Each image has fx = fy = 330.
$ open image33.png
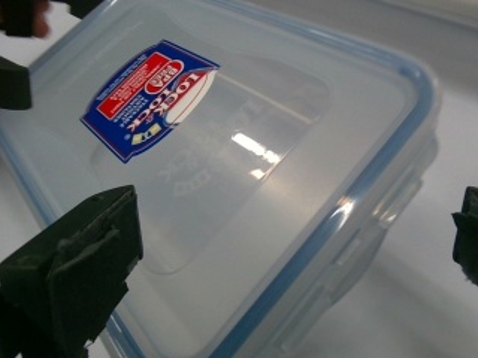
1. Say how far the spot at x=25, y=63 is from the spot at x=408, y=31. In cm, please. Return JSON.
{"answer_cm": 37.4}
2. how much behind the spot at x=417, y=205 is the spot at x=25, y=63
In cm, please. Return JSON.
{"answer_cm": 22.5}
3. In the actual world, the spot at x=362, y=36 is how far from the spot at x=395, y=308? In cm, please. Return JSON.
{"answer_cm": 15.8}
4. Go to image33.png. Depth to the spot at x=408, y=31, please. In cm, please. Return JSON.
{"answer_cm": 18.4}
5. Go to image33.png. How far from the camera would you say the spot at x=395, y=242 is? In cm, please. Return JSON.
{"answer_cm": 13.7}
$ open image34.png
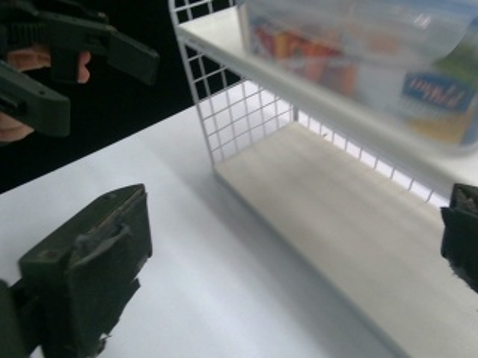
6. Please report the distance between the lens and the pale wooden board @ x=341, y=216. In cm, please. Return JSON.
{"answer_cm": 36.1}
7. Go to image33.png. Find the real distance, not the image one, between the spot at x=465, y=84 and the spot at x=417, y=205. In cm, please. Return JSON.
{"answer_cm": 7.1}
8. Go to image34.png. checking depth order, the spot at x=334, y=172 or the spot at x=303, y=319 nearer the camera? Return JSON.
{"answer": "spot at x=303, y=319"}
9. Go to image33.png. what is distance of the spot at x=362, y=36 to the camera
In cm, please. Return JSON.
{"answer_cm": 19.5}
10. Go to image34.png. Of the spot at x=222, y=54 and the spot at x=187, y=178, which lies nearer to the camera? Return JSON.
{"answer": "spot at x=222, y=54"}
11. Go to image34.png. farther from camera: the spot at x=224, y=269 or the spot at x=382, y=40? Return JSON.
{"answer": "spot at x=224, y=269"}
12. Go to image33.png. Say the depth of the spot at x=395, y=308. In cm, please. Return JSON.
{"answer_cm": 12.6}
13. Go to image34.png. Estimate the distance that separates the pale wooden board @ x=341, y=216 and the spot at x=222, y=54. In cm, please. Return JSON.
{"answer_cm": 21.6}
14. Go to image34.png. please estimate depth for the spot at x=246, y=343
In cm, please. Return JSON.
{"answer_cm": 29.7}
